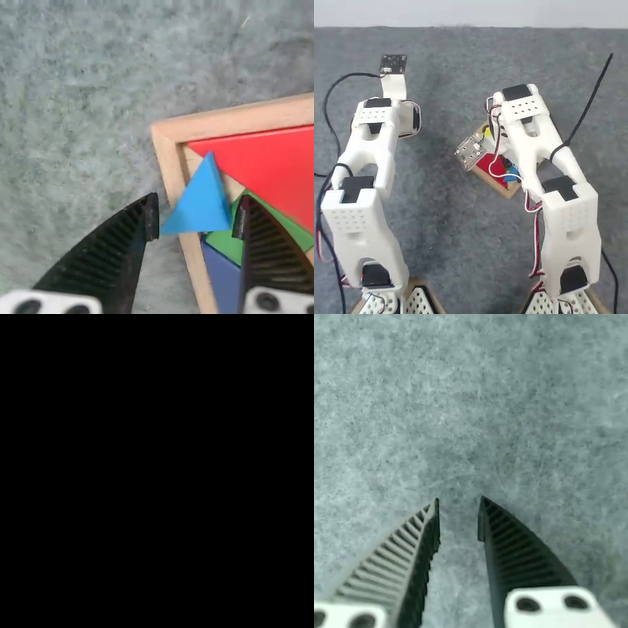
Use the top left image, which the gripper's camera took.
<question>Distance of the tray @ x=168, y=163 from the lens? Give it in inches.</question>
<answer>Around 5.4 inches.</answer>
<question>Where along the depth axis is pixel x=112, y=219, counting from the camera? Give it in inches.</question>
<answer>I'd estimate 4.3 inches.</answer>
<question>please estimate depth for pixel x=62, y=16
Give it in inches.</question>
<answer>Approximately 5.3 inches.</answer>
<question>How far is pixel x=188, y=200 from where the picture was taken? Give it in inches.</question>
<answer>5.1 inches or so.</answer>
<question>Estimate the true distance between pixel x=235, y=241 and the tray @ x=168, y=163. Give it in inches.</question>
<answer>1.9 inches or so.</answer>
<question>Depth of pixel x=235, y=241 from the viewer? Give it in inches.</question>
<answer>Close to 5.3 inches.</answer>
